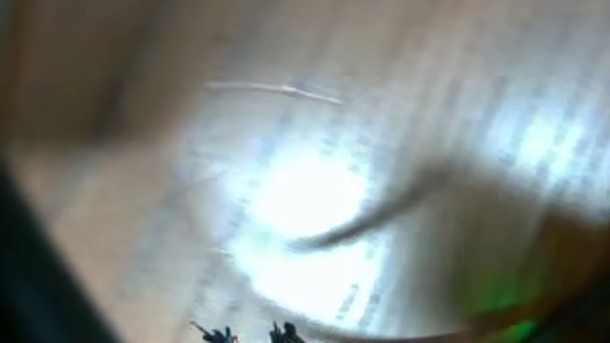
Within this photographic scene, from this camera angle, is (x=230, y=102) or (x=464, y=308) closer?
(x=230, y=102)

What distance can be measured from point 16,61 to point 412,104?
0.093 metres

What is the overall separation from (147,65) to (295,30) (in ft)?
0.115

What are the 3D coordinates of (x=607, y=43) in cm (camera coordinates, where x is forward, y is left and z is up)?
(16.2, -7.3, 3.1)

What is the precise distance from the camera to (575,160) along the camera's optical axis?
0.170 metres

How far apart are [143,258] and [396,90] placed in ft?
0.245

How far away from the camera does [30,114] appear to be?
14.1cm

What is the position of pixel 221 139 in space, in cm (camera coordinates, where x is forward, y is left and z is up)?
(15.1, 2.0, 0.8)

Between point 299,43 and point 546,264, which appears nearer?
point 299,43

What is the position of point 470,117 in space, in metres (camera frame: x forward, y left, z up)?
(0.161, -0.040, 0.013)

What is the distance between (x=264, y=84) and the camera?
14.9 centimetres

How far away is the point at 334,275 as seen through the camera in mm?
166

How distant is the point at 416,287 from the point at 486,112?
0.049 m

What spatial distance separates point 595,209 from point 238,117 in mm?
98

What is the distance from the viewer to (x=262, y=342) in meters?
0.168

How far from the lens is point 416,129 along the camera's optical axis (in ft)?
0.522

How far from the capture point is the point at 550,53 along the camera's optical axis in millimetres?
160

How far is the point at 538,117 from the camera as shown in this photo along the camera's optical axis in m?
0.164

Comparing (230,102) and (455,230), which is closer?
(230,102)

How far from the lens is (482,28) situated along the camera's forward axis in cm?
15.5

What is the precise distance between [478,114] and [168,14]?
0.259 ft
